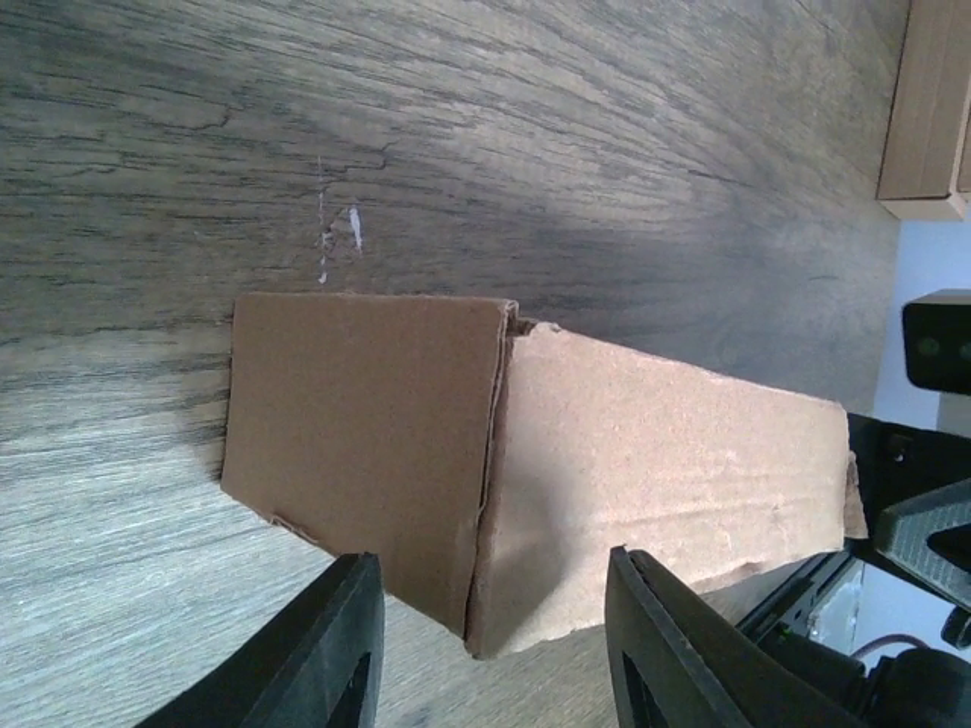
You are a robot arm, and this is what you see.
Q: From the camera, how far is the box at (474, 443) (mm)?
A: approx. 89 mm
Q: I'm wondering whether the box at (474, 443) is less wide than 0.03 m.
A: no
